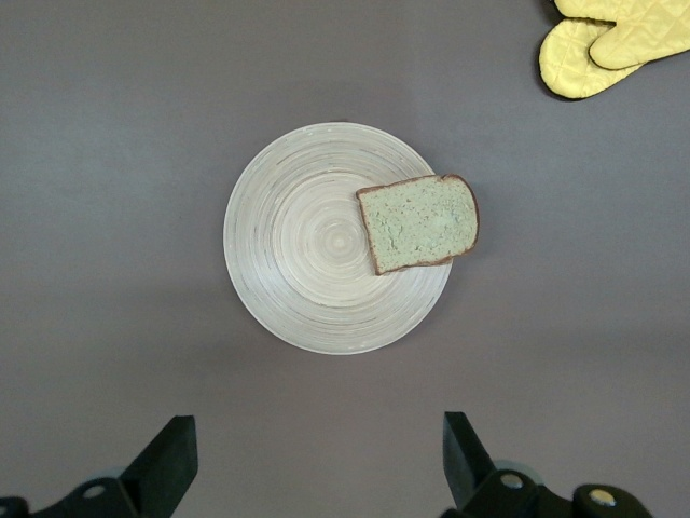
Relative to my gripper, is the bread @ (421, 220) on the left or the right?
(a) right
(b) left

(a) right

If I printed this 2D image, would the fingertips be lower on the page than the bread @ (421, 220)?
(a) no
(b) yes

(b) yes

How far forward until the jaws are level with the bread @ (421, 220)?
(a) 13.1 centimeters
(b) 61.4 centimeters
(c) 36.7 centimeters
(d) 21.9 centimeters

(c) 36.7 centimeters

